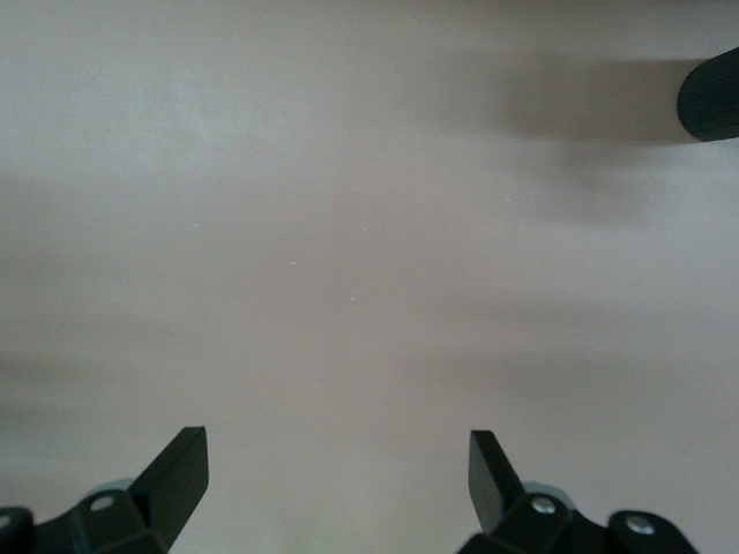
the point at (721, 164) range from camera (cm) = 54.8
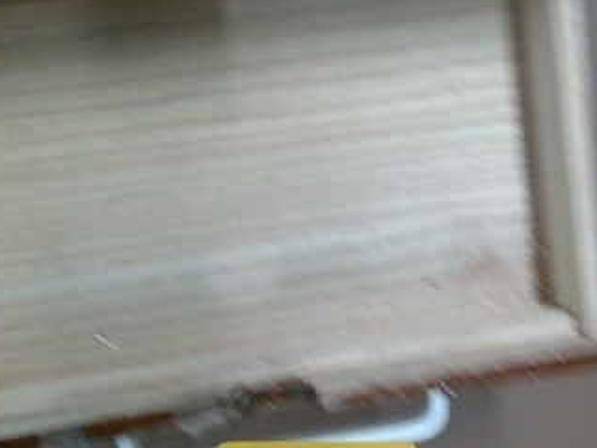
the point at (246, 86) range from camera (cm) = 37.6
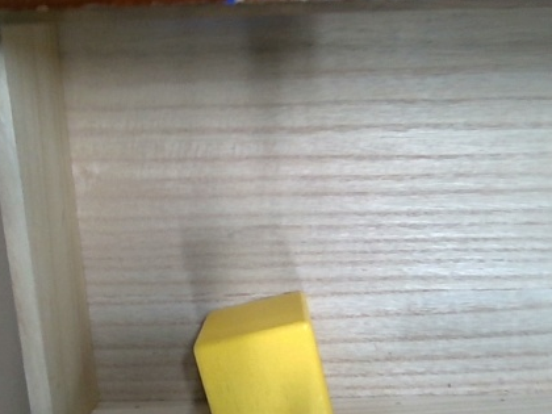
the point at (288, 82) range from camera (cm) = 23.5
